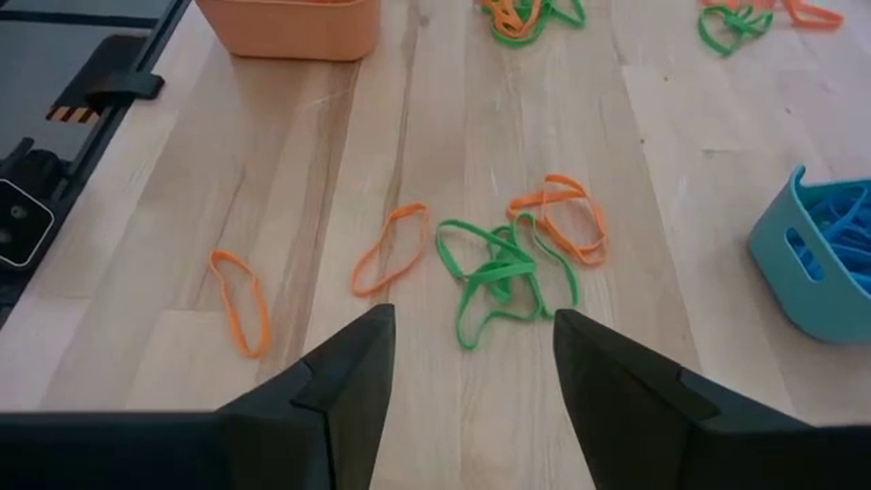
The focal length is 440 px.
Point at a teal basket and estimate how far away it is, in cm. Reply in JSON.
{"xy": [824, 300], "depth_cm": 24.0}
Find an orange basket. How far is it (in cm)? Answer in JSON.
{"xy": [316, 29], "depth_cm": 35.9}
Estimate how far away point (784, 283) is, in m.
0.264
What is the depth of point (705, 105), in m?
0.371
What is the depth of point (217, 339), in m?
0.261
